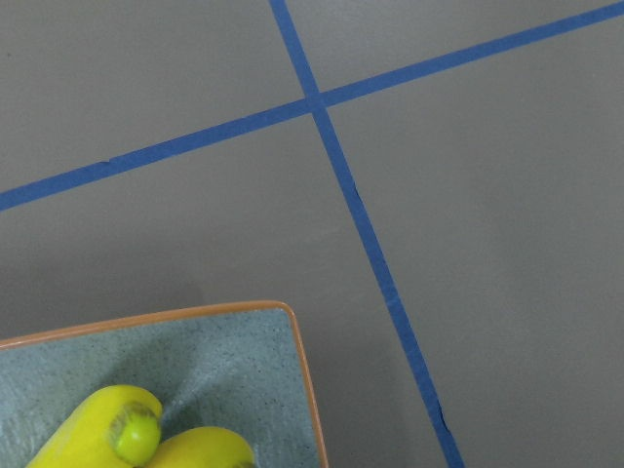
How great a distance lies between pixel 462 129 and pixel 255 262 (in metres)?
0.168

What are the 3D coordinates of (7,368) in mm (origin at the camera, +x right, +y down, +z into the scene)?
(-135, 59, 199)

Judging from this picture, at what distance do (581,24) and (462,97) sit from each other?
118 mm

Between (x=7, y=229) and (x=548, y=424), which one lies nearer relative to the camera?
(x=7, y=229)

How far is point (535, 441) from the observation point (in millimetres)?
297

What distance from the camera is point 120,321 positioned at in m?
0.207

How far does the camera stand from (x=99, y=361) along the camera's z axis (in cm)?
21.0

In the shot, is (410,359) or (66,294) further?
(410,359)

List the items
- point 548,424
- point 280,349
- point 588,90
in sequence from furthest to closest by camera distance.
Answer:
point 588,90, point 548,424, point 280,349

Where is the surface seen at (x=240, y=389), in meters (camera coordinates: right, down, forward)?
(-0.035, 0.076, 0.224)

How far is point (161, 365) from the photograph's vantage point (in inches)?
8.59

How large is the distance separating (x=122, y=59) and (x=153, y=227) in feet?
0.347

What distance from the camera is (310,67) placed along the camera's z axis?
0.298 m

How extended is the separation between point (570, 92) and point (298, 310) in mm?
253

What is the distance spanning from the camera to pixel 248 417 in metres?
0.226

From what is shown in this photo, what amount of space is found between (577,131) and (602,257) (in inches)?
3.64

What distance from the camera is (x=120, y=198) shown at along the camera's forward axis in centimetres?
27.0

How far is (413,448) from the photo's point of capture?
283mm

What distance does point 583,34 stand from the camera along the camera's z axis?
1.101ft

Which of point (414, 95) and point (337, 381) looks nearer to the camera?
point (337, 381)

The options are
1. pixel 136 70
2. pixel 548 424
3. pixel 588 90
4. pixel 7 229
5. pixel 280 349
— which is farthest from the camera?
pixel 588 90

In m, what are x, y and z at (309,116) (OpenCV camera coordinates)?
(-0.002, -0.078, 0.294)

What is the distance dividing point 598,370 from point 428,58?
0.804ft
